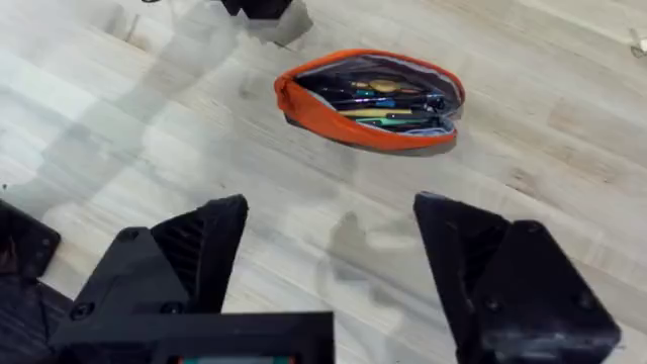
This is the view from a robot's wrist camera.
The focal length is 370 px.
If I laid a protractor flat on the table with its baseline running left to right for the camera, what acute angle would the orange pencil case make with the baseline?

13°

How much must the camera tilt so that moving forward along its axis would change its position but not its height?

82°

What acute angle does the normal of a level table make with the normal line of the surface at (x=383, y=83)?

16°

